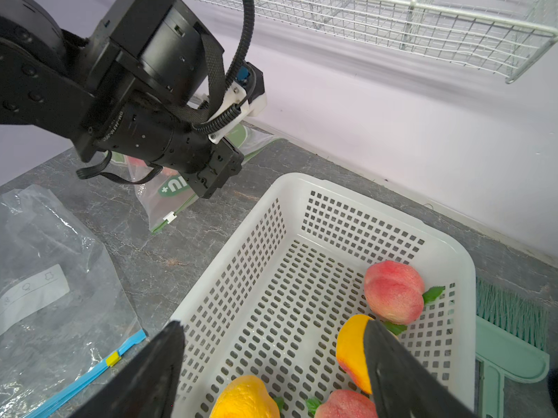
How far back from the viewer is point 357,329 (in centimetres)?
27.6

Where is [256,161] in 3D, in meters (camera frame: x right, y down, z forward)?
(-0.053, -0.103, 0.535)

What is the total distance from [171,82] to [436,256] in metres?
0.334

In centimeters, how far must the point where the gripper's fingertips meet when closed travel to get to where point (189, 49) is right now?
16.7

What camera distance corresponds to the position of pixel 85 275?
366mm

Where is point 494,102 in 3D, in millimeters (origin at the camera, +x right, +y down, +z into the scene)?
(304, -140, 337)

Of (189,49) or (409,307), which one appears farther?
(409,307)

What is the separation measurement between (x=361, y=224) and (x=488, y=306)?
0.217 metres

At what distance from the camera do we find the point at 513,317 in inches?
13.74

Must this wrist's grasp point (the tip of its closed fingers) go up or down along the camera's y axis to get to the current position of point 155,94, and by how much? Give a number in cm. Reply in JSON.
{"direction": "up", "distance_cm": 12.4}

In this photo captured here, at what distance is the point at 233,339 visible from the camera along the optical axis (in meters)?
0.319

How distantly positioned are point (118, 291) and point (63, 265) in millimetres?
113

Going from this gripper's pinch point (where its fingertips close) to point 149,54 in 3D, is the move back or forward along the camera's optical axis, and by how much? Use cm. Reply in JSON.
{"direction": "forward", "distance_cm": 5.0}

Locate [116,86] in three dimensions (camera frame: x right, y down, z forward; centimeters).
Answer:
(-10.9, -7.7, 15.2)

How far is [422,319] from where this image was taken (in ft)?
0.981

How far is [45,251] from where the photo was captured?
15.21 inches

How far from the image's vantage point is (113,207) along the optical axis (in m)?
0.446

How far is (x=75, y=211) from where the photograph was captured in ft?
1.435

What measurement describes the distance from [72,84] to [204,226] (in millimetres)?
310

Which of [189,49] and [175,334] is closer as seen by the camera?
[175,334]

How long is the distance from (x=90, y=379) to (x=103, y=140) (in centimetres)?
29.7

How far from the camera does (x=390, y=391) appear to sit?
8.1cm

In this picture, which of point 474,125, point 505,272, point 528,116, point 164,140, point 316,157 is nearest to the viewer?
point 164,140

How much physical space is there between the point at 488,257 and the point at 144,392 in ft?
1.729

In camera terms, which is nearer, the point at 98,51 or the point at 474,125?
the point at 98,51

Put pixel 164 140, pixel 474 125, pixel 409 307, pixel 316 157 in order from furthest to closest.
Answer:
pixel 316 157, pixel 474 125, pixel 409 307, pixel 164 140

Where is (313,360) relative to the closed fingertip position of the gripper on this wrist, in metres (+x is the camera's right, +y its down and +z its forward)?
(0.046, 0.136, 0.216)
